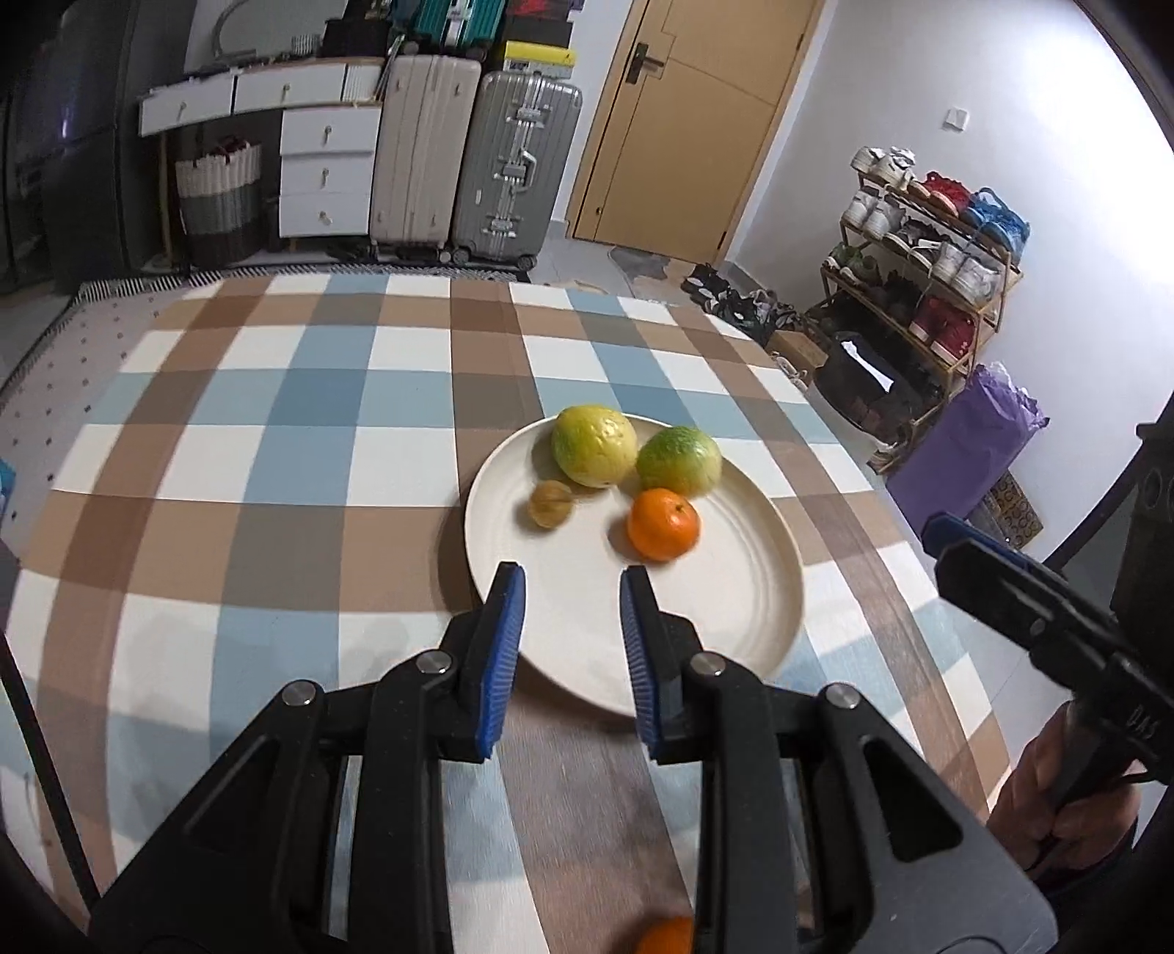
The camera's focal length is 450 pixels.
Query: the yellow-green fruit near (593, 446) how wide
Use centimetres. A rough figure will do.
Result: 5 cm
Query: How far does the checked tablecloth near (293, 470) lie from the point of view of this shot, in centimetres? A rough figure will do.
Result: 23 cm
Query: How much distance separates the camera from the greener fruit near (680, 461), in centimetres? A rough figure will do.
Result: 26 cm
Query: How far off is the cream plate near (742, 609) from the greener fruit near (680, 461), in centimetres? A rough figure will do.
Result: 10 cm
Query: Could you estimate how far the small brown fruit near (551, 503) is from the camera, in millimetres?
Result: 235 mm
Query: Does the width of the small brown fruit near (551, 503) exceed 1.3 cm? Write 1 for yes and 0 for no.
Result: 1
